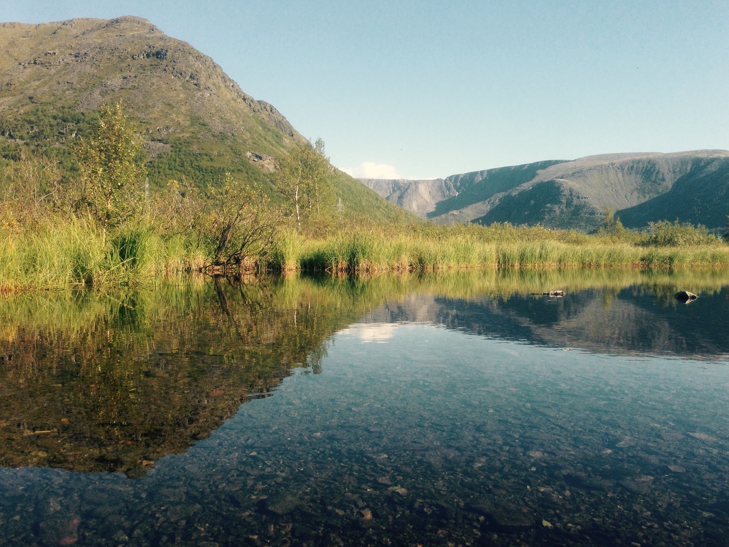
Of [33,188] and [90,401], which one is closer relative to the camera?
[90,401]

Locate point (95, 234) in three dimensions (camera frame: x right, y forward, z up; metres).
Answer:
(-8.13, 14.27, 1.19)

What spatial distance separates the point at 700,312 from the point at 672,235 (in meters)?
44.4

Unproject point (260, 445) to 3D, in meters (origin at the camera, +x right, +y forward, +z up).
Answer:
(-0.80, 3.61, -1.31)

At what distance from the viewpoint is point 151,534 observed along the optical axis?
98.4 inches

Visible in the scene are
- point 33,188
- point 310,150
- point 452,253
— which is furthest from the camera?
point 310,150

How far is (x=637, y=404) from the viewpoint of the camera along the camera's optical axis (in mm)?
4607

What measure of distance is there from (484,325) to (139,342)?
20.5ft

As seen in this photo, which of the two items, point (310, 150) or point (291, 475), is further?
point (310, 150)

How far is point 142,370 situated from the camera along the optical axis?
5570 mm

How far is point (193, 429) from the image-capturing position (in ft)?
12.8

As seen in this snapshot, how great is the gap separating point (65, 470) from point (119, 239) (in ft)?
43.5

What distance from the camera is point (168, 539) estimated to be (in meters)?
2.46

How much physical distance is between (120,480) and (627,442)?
3.72m

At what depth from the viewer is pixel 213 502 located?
282 cm

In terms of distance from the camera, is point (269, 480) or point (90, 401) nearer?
point (269, 480)

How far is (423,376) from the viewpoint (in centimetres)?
563

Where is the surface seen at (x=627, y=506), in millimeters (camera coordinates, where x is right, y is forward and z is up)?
(1564, 2806, -1389)

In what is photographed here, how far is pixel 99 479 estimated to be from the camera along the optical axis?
3071 millimetres

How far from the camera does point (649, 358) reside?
6.70 meters

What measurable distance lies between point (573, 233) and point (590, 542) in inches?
2013

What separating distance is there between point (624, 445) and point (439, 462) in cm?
152

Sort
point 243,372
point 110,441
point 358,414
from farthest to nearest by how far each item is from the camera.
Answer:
1. point 243,372
2. point 358,414
3. point 110,441
